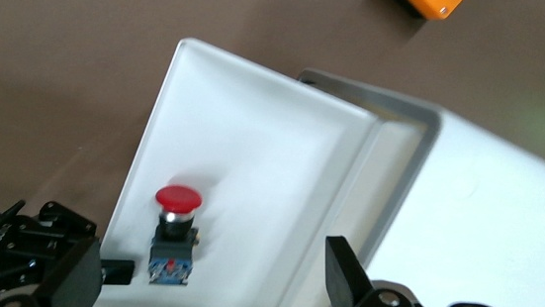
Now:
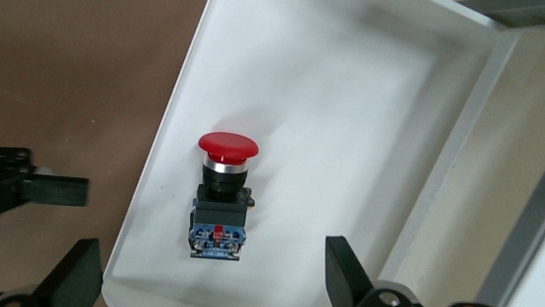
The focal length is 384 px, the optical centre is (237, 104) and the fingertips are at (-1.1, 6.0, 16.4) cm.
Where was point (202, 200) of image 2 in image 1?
[158, 240]
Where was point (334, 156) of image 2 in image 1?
[264, 203]
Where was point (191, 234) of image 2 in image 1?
[150, 266]
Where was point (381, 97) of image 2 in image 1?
[301, 157]
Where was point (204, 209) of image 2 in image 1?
[160, 248]
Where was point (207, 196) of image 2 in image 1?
[162, 237]
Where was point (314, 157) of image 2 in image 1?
[248, 204]
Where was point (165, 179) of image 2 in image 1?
[131, 221]
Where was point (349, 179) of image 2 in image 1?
[276, 220]
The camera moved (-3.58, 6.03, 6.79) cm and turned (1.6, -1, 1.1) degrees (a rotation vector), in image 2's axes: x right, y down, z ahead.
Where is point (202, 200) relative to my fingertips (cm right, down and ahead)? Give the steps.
Same point in image 1: (158, 240)
Lens distortion: small
Without the rotation = (158, 240) rotated by (-1.6, 1, -1.1) degrees = (167, 253)
Disparity in y = 253 - 200 = 53 px
Pixels from centre = 253 - 104 = 149 px
Depth = (focal length * move down - pixels from centre * move ahead) / disparity = (384 * 6.03 - 149 * 6.79) / 53 = (2315.52 - 1011.71) / 53 = 1303.81 / 53 = 24.6 cm
Right of the camera = (x - centre x) * depth / focal length = (202 - 237) * 24.6 / 384 = -2.2 cm
Down from the camera = (y - centre y) * depth / focal length = (200 - 104) * 24.6 / 384 = 6.2 cm
From the fingertips = (right, down, depth) - fingertips = (-2.2, 6.2, 24.6) - (-1.1, 6.0, 16.4) = (-1.1, 0.2, 8.2) cm
Between the fingers? no
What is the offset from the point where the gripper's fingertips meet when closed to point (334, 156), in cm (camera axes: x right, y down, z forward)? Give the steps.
Same point in image 1: (264, 203)
Lens distortion: small
Without the rotation = (264, 203) rotated by (-1.6, 1, -1.1) degrees = (273, 214)
Disparity in x = 273 - 334 = -61 px
Pixels from centre = 273 - 237 = 36 px
Depth = (focal length * move right - pixels from centre * move ahead) / disparity = (384 * (-3.58) - 36 * 6.79) / (-61) = (-1374.72 - 244.44) / (-61) = -1619.16 / (-61) = 26.5 cm
Right of the camera = (x - centre x) * depth / focal length = (334 - 237) * 26.5 / 384 = 6.7 cm
Down from the camera = (y - centre y) * depth / focal length = (156 - 104) * 26.5 / 384 = 3.6 cm
From the fingertips = (right, down, depth) - fingertips = (6.7, 3.6, 26.5) - (-1.1, 6.0, 16.4) = (7.8, -2.4, 10.1) cm
Between the fingers? no
